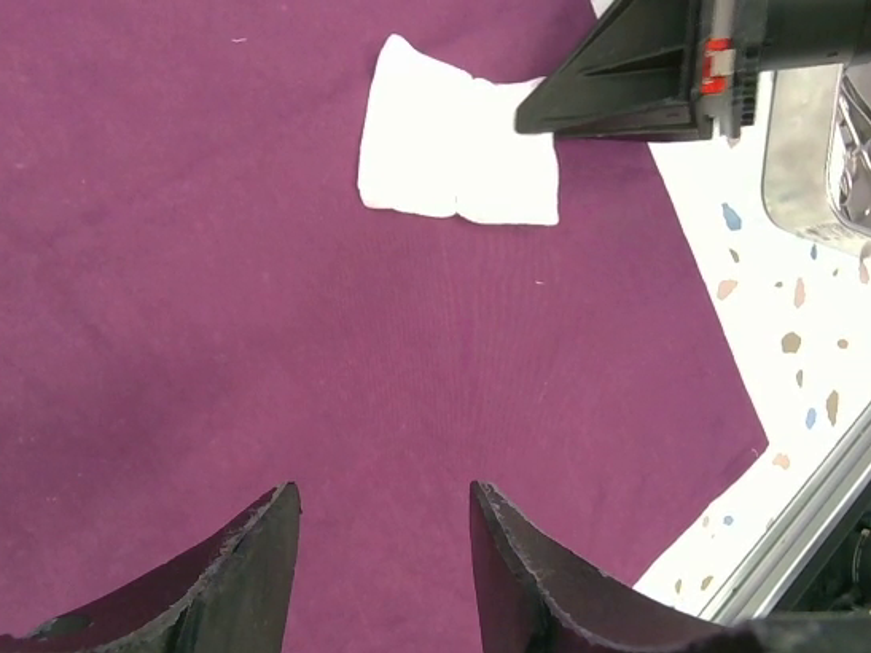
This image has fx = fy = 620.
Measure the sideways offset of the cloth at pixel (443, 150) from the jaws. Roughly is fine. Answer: That's 2 centimeters right.
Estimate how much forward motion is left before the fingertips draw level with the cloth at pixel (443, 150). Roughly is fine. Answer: About 19 centimeters.
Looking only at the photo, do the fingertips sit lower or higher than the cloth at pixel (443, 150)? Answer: The fingertips are lower in the photo.
